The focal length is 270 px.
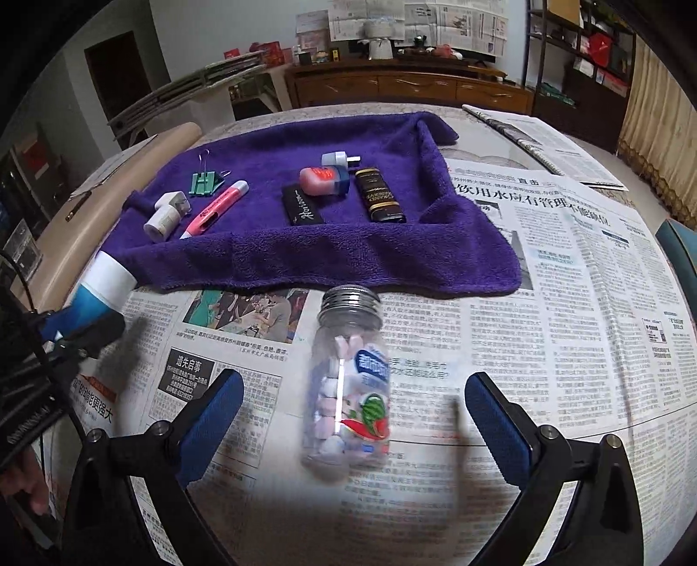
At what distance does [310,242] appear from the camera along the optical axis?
146 mm

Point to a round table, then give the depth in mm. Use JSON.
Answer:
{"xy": [435, 109], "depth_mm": 373}

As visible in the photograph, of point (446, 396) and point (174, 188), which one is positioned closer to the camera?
point (446, 396)

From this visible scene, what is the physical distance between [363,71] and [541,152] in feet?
5.931

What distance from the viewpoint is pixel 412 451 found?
0.110 meters

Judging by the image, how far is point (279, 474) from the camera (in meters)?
0.107

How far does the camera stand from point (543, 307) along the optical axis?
144mm

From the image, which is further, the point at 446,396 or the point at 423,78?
the point at 423,78

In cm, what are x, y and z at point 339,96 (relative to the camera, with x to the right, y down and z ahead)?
(-10.5, -148.2, 157.8)

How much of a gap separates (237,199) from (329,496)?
0.252 meters

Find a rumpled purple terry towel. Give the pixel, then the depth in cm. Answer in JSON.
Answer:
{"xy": [348, 257], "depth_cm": 14.7}

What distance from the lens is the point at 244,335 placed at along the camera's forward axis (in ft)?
0.503

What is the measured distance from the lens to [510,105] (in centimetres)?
133.9

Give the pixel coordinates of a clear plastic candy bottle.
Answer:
[348,383]

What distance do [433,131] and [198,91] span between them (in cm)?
126.3

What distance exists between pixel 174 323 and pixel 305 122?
259 mm

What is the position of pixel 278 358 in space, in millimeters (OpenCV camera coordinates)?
(-42, 34, 143)

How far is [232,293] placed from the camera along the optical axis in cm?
17.3

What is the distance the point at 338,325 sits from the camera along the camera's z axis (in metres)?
0.118

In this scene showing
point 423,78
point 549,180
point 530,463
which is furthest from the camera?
point 423,78
